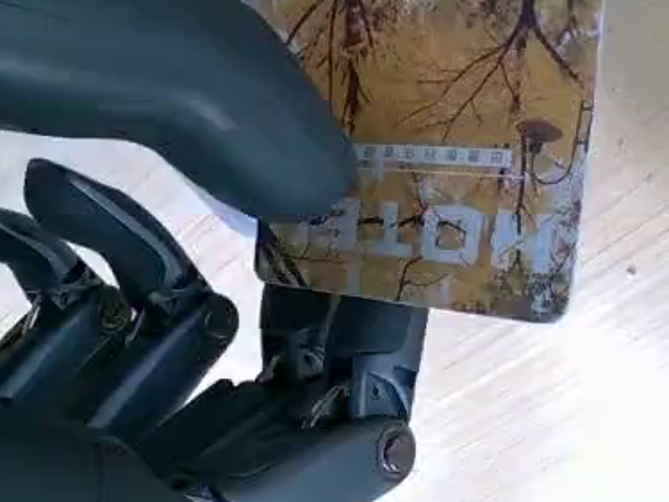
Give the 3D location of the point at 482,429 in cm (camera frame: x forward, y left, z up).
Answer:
(30.0, -5.8, -7.0)

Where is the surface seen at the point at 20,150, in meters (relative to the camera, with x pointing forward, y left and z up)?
(0.191, 0.077, 0.024)

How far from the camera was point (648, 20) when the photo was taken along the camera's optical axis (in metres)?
0.183

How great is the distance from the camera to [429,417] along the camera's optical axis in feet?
0.944

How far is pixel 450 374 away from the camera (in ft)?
0.886

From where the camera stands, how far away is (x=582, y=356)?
0.275 metres

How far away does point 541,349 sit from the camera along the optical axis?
0.882ft

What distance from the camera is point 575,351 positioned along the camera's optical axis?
0.890ft

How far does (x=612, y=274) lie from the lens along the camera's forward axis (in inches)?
9.65

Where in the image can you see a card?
[423, 59]

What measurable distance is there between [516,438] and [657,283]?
0.094 metres

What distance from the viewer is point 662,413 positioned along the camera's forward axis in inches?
12.39
